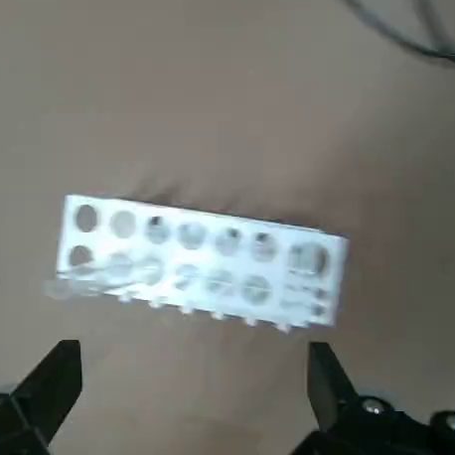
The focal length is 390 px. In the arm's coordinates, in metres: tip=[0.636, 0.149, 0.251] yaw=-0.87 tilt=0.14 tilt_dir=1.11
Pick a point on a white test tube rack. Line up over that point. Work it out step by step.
White test tube rack: at (201, 261)
Where the gripper would land: (221, 285)
Gap right in the image ≈ -0.016 m
Gap up in the image ≈ 0.019 m
Image right, in the arm's axes = (cos(yaw), sin(yaw)) = (cos(-0.87), sin(-0.87)) = (0.645, -0.764)
Image up, in the arm's axes = (-sin(yaw), cos(yaw)) = (0.764, 0.645)
Move = gap right × image right + gap up × image up = -0.016 × (0.645, -0.764) + 0.019 × (0.764, 0.645) = (0.004, 0.024) m
Target = tip + move = (0.636, 0.149) + (0.004, 0.024) = (0.640, 0.173) m
Distance to move = √(0.004² + 0.024²) = 0.024 m
Lined up to begin with (within 0.02 m)? 0.024 ≥ 0.02, so no
